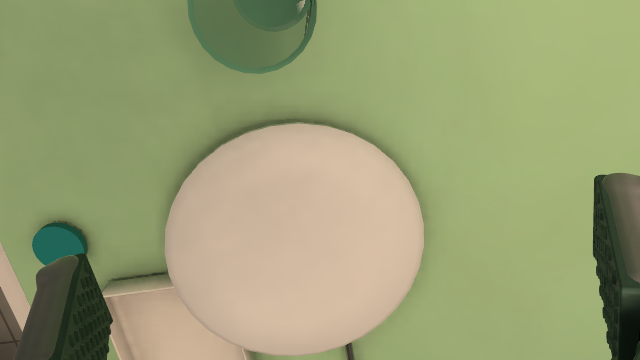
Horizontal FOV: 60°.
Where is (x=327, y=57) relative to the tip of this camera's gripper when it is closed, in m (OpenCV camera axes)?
(0.002, -0.132, 0.350)

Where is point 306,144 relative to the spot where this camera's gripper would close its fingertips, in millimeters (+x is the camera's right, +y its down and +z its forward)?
(-17, -53, 353)

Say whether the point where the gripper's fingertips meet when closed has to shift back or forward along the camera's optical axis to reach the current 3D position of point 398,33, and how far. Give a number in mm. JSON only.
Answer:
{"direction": "forward", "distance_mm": 340}

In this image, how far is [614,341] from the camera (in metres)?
0.115

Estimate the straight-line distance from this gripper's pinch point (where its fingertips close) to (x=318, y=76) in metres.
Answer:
0.376

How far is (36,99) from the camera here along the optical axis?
53.0 centimetres

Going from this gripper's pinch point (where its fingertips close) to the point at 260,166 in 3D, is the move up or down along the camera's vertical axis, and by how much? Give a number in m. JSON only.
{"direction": "up", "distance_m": 0.033}

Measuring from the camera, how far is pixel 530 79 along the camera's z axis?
1.677 feet

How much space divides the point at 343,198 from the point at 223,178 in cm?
11.4

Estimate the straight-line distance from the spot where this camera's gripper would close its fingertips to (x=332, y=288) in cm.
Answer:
41.7

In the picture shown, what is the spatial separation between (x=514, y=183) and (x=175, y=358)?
1.393 ft

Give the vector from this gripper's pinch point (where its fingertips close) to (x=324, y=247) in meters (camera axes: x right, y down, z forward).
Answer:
(0.000, 0.046, 0.390)

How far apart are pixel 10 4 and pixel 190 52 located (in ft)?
0.531

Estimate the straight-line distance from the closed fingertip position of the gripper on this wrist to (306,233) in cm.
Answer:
38.4

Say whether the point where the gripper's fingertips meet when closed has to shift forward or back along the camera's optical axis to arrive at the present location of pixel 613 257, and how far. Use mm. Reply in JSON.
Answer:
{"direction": "back", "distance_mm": 44}

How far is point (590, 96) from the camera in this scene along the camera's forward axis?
51.6 cm

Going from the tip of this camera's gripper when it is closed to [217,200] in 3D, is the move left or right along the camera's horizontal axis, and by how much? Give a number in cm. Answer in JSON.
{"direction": "left", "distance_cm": 10.0}

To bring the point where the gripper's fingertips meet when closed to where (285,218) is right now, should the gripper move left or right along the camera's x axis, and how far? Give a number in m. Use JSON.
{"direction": "left", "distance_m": 0.037}

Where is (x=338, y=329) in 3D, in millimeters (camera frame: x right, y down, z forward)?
(19, 157, 585)

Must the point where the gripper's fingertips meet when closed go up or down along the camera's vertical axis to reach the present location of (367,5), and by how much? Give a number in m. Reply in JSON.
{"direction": "up", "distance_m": 0.173}
